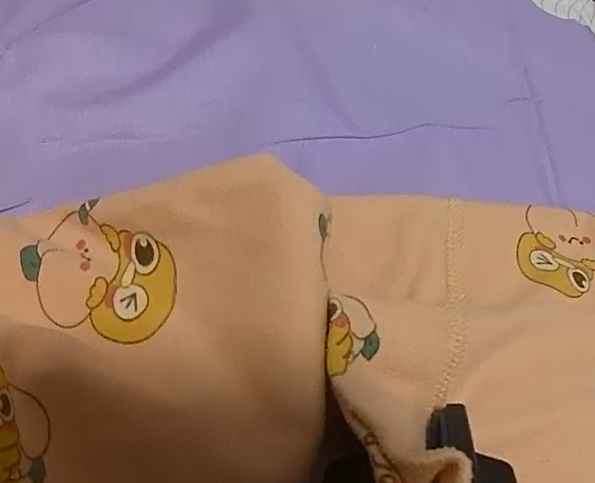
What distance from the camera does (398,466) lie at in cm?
7.8

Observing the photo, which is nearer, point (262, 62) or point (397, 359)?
point (397, 359)

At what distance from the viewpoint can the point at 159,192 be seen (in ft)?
0.413

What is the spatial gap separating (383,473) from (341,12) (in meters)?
0.221

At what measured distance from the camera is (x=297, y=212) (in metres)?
0.114

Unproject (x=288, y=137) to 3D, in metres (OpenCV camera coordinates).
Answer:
(-0.004, -0.036, 0.166)

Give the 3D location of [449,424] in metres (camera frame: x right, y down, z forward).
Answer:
(0.032, 0.040, 0.095)

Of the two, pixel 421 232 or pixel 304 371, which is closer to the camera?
pixel 304 371

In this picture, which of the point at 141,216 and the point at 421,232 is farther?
the point at 421,232

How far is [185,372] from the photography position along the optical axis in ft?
0.335

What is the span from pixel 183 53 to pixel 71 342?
129 millimetres

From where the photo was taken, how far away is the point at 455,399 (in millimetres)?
114

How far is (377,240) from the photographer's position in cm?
14.2

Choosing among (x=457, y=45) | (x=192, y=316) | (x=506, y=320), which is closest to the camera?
(x=192, y=316)

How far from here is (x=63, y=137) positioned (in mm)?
150

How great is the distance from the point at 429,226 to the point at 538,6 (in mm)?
284

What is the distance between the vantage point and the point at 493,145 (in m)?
0.189

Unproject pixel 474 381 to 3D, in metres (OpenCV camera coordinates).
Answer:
(0.046, 0.037, 0.119)

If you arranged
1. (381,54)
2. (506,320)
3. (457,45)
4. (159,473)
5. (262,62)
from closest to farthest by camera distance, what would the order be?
(159,473) < (506,320) < (262,62) < (381,54) < (457,45)

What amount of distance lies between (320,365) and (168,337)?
0.119 feet

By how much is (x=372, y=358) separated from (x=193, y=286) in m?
0.046

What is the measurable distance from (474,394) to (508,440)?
16 mm

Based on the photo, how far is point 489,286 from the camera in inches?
5.47
